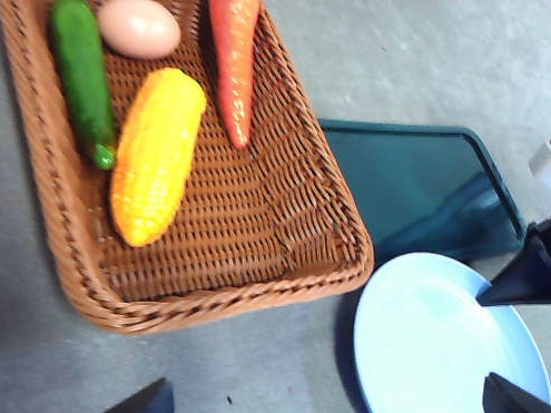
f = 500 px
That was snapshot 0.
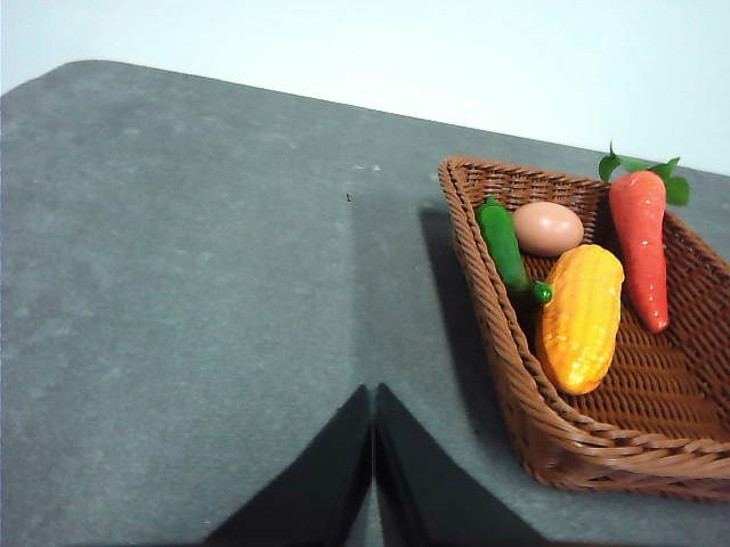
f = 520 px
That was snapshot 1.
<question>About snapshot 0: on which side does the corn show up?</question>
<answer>left</answer>
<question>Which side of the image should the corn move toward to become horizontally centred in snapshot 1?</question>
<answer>left</answer>
